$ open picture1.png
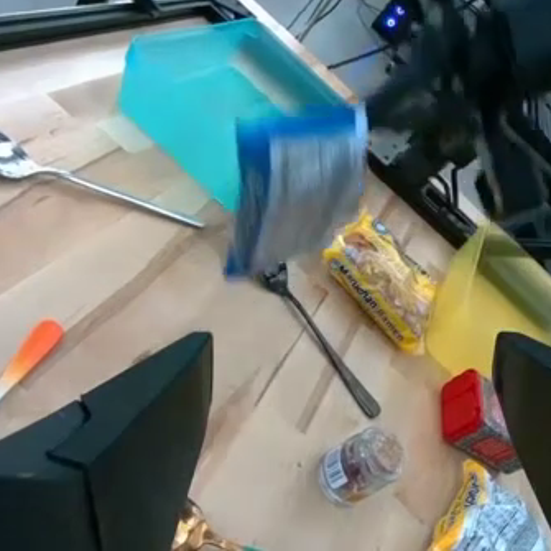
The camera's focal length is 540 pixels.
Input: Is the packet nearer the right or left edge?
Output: right
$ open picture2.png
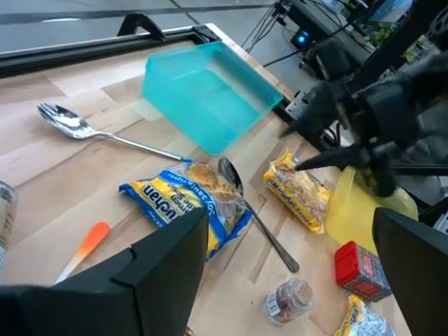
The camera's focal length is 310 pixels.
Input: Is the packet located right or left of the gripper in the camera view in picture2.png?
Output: right
